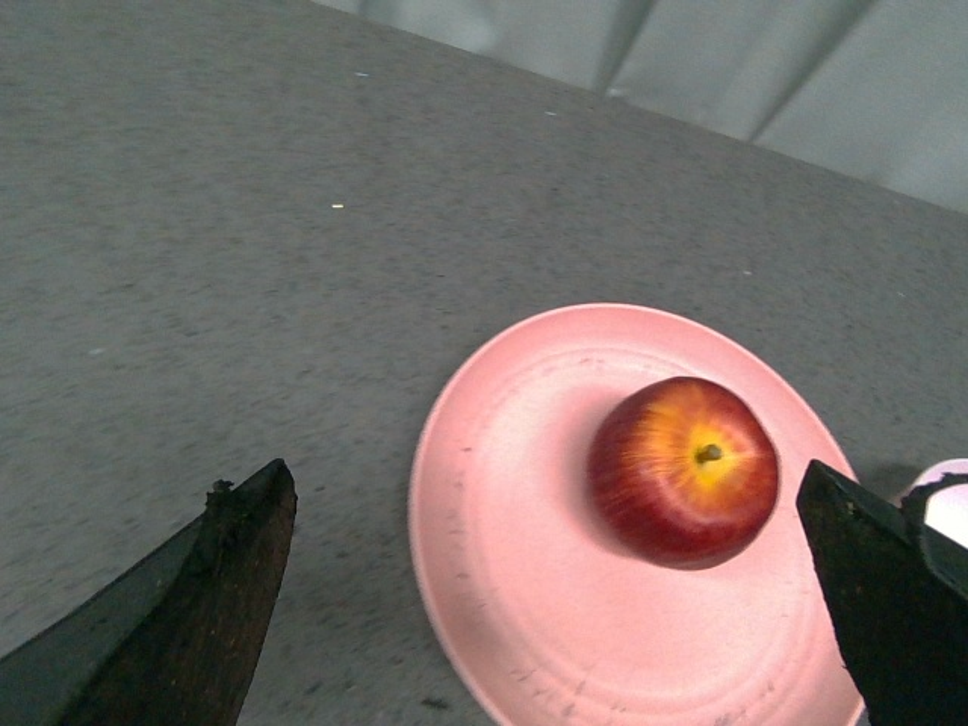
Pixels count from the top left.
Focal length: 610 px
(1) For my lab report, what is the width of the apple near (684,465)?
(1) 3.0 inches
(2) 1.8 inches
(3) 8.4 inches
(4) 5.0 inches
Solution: 1
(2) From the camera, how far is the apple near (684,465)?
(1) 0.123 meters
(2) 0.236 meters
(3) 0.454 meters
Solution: 2
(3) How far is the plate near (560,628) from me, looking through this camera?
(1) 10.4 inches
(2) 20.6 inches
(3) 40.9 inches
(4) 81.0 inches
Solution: 1
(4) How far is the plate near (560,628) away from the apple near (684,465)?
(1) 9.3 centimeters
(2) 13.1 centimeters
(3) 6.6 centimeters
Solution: 1
